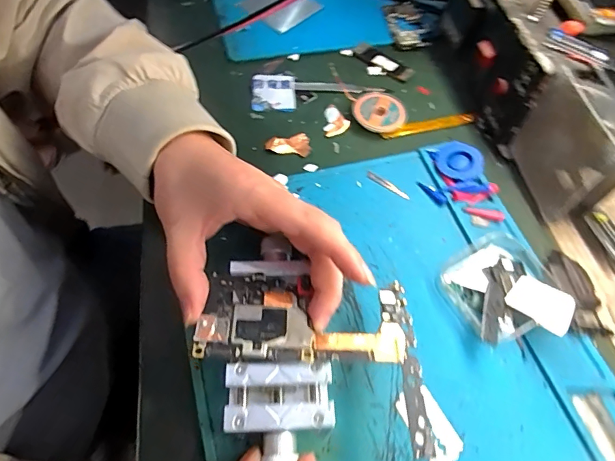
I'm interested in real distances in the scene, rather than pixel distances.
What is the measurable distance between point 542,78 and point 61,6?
0.375 m

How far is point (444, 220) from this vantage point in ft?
1.096

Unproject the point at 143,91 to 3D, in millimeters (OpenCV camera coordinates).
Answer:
(-114, -96, 306)

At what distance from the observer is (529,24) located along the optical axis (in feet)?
1.095

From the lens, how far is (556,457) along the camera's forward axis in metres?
0.251

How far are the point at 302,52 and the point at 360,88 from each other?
2.94 inches

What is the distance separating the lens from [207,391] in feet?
0.850

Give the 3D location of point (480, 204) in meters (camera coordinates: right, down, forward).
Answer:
(0.133, -0.020, 0.339)

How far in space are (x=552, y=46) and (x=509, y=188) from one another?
0.107 m

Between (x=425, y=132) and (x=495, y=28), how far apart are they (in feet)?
0.315

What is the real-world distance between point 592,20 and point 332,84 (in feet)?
0.663

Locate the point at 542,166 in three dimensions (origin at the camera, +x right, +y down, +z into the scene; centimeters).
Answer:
(18.1, -5.0, 33.9)

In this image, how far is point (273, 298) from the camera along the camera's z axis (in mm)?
258

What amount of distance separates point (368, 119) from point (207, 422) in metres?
0.265

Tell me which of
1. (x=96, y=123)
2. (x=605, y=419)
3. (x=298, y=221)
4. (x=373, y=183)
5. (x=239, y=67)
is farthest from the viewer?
(x=239, y=67)

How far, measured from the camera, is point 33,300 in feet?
1.084

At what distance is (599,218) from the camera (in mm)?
329

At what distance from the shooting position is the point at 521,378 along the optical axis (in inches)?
10.75

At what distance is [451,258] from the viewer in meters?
0.312

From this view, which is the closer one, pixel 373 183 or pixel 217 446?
pixel 217 446

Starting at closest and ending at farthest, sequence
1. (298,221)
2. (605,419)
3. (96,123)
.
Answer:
1. (298,221)
2. (605,419)
3. (96,123)

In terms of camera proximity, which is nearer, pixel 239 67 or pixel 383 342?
pixel 383 342

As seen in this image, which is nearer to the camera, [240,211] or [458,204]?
[240,211]
